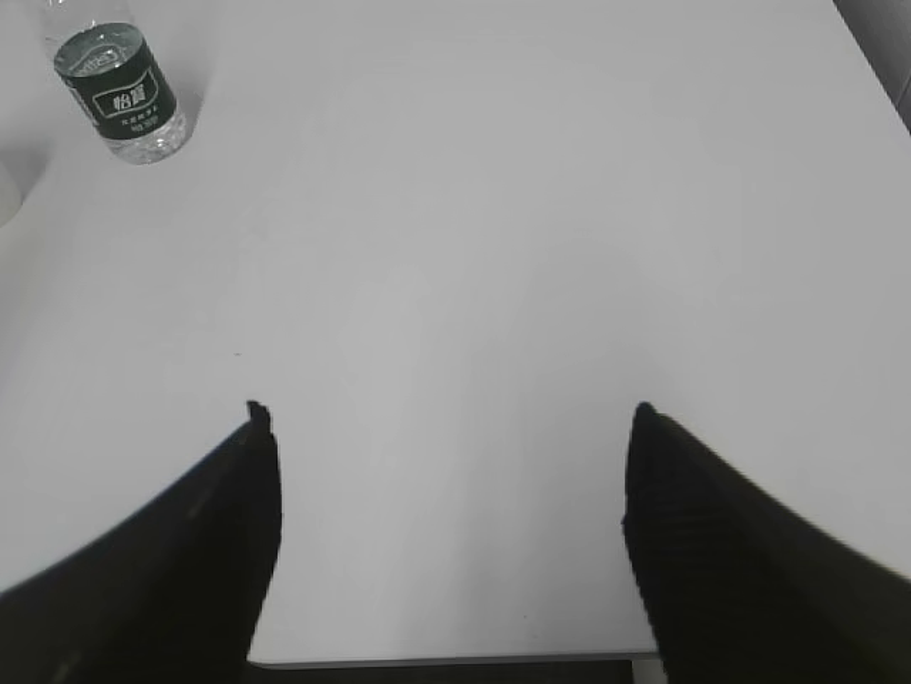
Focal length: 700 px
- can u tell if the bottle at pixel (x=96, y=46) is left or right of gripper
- left
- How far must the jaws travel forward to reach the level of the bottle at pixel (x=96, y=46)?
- 15.3 inches
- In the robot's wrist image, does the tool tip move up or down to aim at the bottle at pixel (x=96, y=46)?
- up
